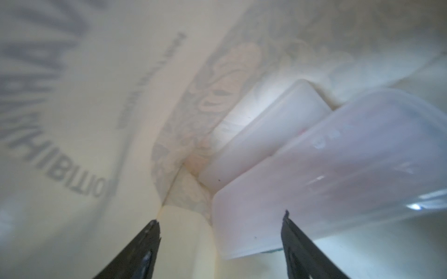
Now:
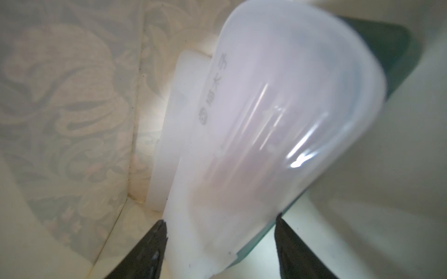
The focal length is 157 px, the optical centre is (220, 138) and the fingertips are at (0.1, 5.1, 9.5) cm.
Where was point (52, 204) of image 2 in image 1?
[159, 150]
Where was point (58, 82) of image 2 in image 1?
[224, 75]
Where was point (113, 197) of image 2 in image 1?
[177, 160]
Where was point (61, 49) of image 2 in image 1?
[242, 57]
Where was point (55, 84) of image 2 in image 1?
[223, 75]
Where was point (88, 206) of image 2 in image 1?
[167, 161]
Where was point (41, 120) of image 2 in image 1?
[200, 94]
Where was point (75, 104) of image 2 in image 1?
[218, 91]
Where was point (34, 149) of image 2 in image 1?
[183, 111]
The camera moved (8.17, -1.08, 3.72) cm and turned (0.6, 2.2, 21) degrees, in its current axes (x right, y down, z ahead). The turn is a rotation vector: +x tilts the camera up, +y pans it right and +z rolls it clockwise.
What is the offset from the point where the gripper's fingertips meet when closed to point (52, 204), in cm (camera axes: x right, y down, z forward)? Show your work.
In image 1: (159, 150)
Lens distortion: small
Without the rotation = (159, 150) rotated by (-0.6, -2.2, -21) degrees = (161, 174)
Shift in x = 161 - 52 = 109 px
Pixels from centre = 161 - 220 = -59 px
Depth = (focal length * move right - pixels from centre * move ahead) / shift = (157 * 8.17 - (-59) * 3.72) / 109 = (1282.69 - (-219.48)) / 109 = 1502.17 / 109 = 13.8 cm
Right of the camera: about -14.8 cm
Down from the camera: about 5.4 cm
From the fingertips = (right, down, depth) - fingertips = (-14.8, 5.4, 13.8) - (0.1, 5.1, 9.5) = (-14.9, 0.3, 4.3) cm
Would closing now pinch that exact spot? no
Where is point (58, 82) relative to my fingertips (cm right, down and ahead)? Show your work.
In image 1: (224, 75)
Lens distortion: small
Without the rotation = (224, 75) rotated by (-0.6, -2.2, -21) degrees = (196, 81)
Shift in x = 196 - 58 = 138 px
Pixels from centre = 196 - 220 = -24 px
Depth = (focal length * move right - pixels from centre * move ahead) / shift = (157 * 8.17 - (-24) * 3.72) / 138 = (1282.69 - (-89.28)) / 138 = 1371.97 / 138 = 9.9 cm
Right of the camera: about -10.2 cm
Down from the camera: about -3.3 cm
From the fingertips = (right, down, depth) - fingertips = (-10.2, -3.3, 9.9) - (0.1, 5.1, 9.5) = (-10.3, -8.4, 0.4) cm
Would closing now pinch that exact spot? no
